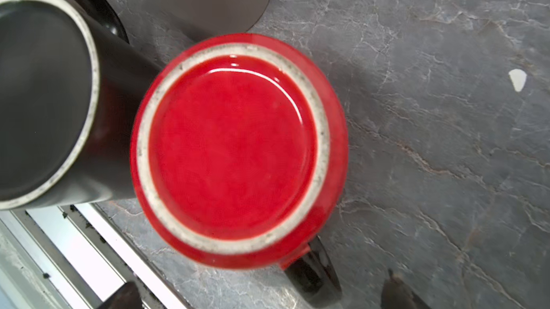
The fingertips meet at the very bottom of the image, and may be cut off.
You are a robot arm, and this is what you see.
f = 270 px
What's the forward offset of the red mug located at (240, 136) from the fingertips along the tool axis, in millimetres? 23
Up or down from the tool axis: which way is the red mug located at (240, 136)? up
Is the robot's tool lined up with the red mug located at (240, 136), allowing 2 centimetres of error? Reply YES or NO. NO
